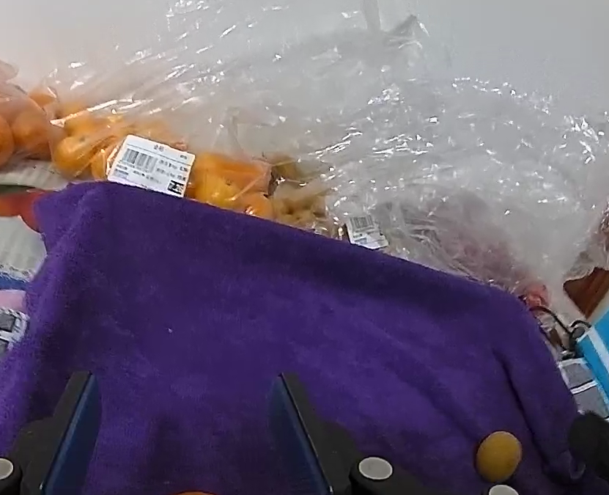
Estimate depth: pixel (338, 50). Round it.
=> approx. 13 inches
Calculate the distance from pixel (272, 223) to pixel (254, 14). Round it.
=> approx. 6 inches
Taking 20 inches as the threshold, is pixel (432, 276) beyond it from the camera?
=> no
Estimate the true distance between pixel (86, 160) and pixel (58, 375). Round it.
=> approx. 7 inches
